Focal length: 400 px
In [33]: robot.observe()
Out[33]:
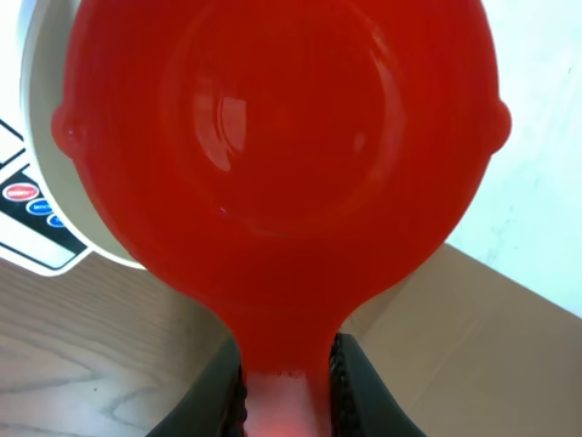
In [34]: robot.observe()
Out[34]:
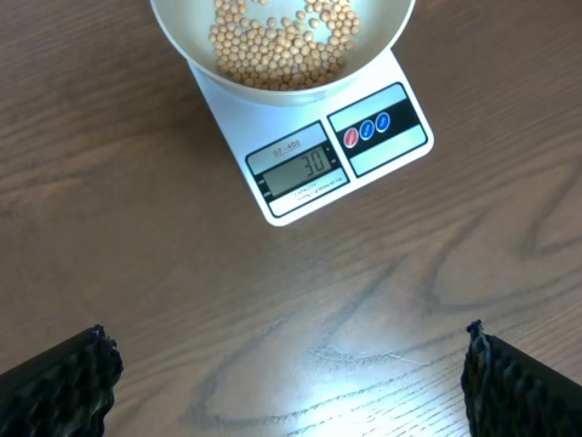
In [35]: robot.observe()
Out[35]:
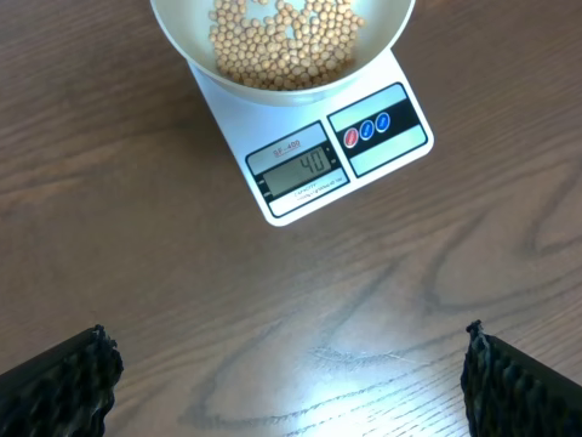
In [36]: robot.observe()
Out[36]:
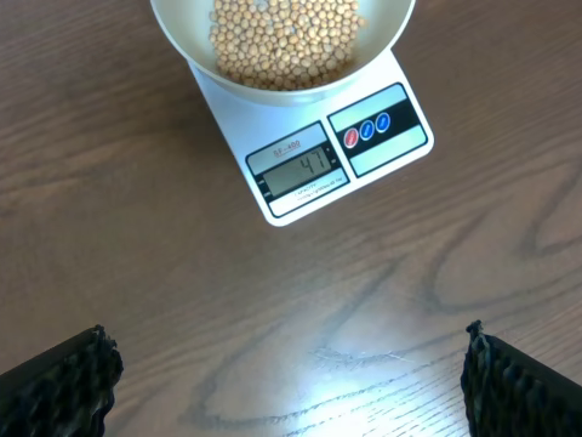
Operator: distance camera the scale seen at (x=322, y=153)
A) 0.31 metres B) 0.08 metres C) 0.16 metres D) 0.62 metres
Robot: A)
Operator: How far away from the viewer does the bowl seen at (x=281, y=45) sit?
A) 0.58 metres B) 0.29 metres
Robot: B)
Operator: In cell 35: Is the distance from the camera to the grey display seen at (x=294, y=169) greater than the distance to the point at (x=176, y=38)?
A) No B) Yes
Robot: B)
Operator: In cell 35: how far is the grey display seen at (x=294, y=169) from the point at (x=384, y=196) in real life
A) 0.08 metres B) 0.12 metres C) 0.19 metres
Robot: A)
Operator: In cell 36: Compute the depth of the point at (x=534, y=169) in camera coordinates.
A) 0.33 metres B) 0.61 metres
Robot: A)
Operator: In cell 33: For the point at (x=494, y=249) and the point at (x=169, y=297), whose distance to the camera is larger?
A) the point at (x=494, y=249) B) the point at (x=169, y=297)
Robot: A)
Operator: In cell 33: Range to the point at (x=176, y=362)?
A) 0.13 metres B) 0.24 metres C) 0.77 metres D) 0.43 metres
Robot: D)
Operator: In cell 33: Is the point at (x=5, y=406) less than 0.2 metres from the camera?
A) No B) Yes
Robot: A)
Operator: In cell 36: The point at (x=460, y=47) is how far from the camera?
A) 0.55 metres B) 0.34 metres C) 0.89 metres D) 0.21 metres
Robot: B)
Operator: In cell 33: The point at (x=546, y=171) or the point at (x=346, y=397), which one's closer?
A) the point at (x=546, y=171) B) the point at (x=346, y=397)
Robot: B)
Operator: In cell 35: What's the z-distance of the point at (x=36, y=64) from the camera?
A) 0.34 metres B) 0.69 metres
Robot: A)
